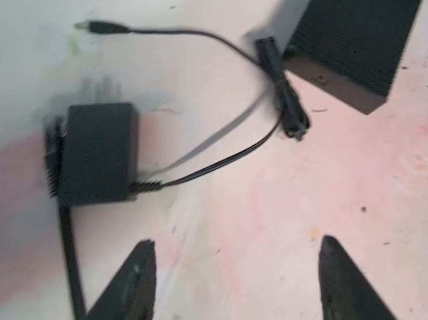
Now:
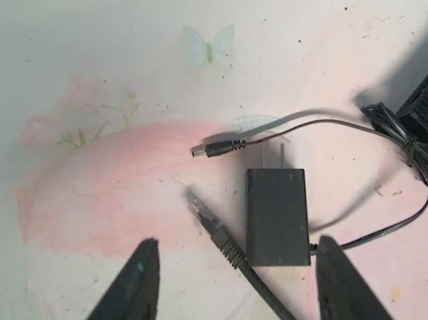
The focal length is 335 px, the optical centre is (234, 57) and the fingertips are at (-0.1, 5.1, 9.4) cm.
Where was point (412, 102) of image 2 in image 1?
[294, 36]
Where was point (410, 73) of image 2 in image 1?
[290, 9]
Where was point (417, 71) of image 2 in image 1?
[296, 6]
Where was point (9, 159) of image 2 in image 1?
out of view
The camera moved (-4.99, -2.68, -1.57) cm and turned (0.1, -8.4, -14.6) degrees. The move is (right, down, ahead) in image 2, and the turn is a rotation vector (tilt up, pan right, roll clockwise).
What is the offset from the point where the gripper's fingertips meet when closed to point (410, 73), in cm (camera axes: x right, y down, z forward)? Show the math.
Same point in image 1: (290, 9)
Lens distortion: small
Corrected for the turn = (290, 9) rotated by (-0.1, 8.4, 14.6) degrees = (352, 30)
Shift in x = 352 - 410 = -58 px
Pixels from centre = 352 - 234 = 118 px
Depth = (focal length * move right - pixels from centre * move ahead) / shift = (335 * (-4.99) - 118 * (-1.57)) / (-58) = (-1671.65 - (-185.26)) / (-58) = -1486.39 / (-58) = 25.6 cm
Right of the camera ~ 13.6 cm
Down from the camera ~ 1.1 cm
From the fingertips = (right, down, depth) - fingertips = (13.6, 1.1, 25.6) - (-0.1, 5.1, 9.4) = (13.7, -4.0, 16.2) cm
Between the fingers? no
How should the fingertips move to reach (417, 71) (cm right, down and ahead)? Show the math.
Same point in image 1: (296, 6)
Lens distortion: small
Corrected for the turn = (296, 6) rotated by (-0.1, 8.4, 14.6) degrees = (360, 29)
Shift in x = 360 - 417 = -57 px
Pixels from centre = 360 - 234 = 126 px
Depth = (focal length * move right - pixels from centre * move ahead) / shift = (335 * (-4.99) - 126 * (-1.57)) / (-57) = (-1671.65 - (-197.82)) / (-57) = -1473.83 / (-57) = 25.9 cm
Right of the camera = (x - centre x) * depth / focal length = (417 - 234) * 25.9 / 335 = 14.1 cm
Down from the camera = (y - centre y) * depth / focal length = (71 - 57) * 25.9 / 335 = 1.1 cm
From the fingertips = (right, down, depth) - fingertips = (14.1, 1.1, 25.9) - (-0.1, 5.1, 9.4) = (14.2, -4.0, 16.5) cm
Between the fingers? no
